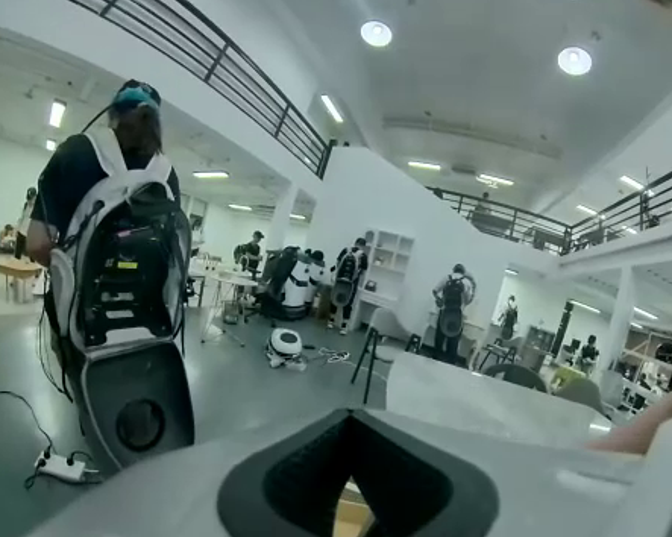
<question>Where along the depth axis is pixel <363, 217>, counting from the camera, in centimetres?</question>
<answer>441.1 centimetres</answer>
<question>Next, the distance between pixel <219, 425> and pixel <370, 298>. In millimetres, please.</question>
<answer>3327 millimetres</answer>
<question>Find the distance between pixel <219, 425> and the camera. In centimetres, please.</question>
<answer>107.6 centimetres</answer>
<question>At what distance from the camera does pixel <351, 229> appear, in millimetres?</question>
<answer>4479 millimetres</answer>
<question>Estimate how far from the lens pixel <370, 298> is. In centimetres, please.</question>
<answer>410.3 centimetres</answer>
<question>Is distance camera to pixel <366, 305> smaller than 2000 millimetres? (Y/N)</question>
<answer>N</answer>
